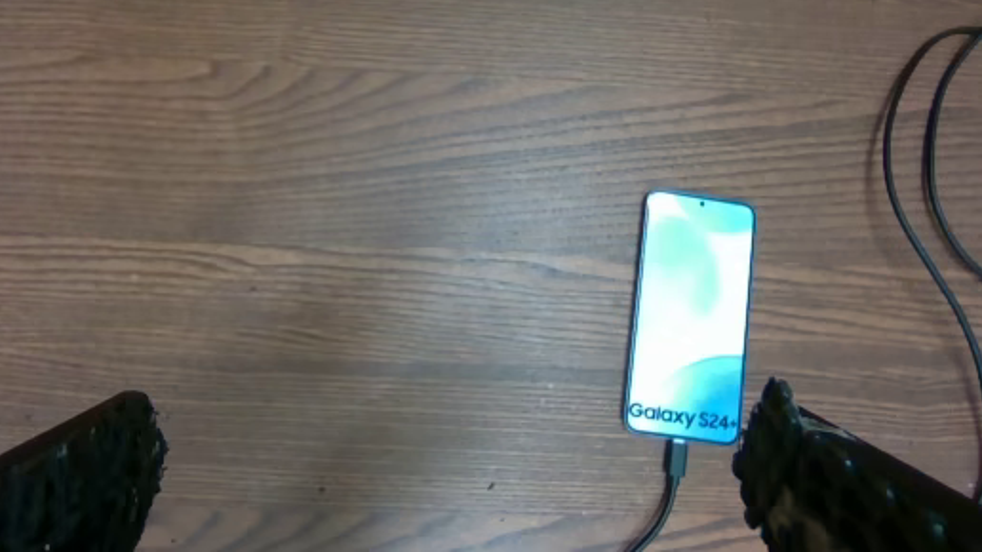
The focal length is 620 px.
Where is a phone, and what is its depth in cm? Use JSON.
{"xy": [699, 229], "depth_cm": 41.1}
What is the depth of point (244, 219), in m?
0.399
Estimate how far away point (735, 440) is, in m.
0.392
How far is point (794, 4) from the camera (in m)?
0.451
